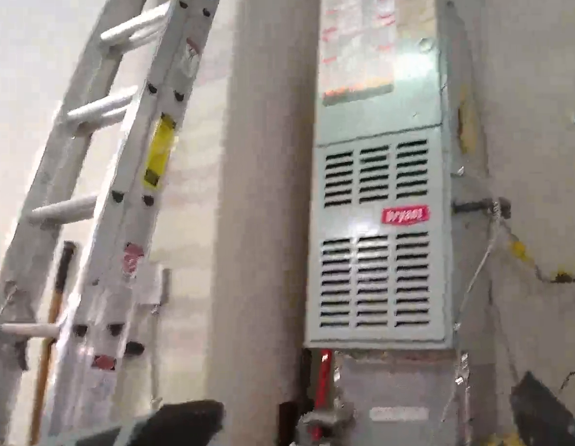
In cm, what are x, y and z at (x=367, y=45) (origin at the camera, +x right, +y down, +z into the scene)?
(20.2, -47.5, 125.7)

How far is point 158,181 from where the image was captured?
1.186m

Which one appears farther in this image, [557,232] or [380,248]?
[557,232]

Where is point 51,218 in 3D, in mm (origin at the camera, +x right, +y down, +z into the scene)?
(-614, -19, 1259)

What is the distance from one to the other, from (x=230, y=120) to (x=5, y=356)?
0.870 meters

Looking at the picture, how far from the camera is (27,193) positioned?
1288 millimetres

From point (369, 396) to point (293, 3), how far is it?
1.462m

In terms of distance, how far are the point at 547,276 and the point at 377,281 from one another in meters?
0.832

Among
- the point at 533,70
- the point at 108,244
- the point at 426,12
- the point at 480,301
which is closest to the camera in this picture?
the point at 108,244

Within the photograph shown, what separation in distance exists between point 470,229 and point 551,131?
787mm

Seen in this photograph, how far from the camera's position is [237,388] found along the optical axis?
1325 millimetres

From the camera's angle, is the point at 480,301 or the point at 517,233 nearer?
the point at 480,301

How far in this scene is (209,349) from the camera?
125.0cm

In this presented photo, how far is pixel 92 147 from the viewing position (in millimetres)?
1567

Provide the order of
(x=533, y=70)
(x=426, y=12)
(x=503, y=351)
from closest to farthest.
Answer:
(x=426, y=12) → (x=503, y=351) → (x=533, y=70)

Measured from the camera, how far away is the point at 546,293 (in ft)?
4.920

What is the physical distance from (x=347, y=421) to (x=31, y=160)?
5.111 feet

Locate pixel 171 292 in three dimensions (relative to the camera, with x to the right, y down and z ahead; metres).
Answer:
(-0.330, 0.186, 1.343)

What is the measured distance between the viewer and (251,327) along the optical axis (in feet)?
4.634

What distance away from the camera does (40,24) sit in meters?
2.174

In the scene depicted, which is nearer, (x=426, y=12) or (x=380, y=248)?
(x=380, y=248)

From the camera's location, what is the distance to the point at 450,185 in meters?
1.037

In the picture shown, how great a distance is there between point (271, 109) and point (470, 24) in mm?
830
